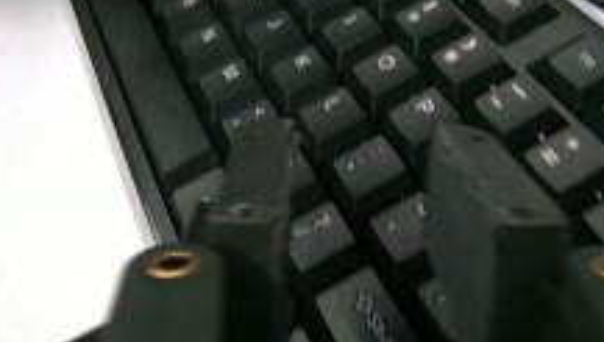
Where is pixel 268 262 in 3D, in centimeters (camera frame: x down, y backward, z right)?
(1.1, -7.2, -0.4)

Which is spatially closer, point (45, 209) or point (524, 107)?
point (524, 107)

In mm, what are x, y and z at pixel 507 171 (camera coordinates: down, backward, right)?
(0, -83, 28)

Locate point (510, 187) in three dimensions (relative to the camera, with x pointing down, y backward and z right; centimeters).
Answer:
(0.2, -7.9, 2.7)

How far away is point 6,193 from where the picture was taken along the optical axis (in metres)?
0.192

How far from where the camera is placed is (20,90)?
0.217m

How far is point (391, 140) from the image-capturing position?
0.509 ft

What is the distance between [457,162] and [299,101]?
0.275 ft

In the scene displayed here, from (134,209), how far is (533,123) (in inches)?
4.41

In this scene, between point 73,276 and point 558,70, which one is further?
point 73,276

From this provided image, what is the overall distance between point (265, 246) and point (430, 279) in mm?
69

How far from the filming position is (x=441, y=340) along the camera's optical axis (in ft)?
0.407

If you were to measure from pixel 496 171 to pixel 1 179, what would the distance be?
16.8 cm

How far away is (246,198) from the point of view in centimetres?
7.7

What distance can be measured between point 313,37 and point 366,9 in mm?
19

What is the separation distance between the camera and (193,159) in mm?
161

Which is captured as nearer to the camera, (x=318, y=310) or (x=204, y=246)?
(x=204, y=246)

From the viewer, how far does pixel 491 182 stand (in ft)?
0.263

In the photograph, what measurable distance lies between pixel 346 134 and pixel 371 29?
36 millimetres

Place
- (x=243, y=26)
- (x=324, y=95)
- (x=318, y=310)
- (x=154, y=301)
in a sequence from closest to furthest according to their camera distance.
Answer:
(x=154, y=301) < (x=318, y=310) < (x=324, y=95) < (x=243, y=26)

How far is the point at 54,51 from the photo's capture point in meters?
0.225

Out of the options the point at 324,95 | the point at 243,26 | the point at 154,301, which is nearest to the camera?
the point at 154,301

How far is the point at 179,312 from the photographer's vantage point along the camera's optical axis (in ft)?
0.201
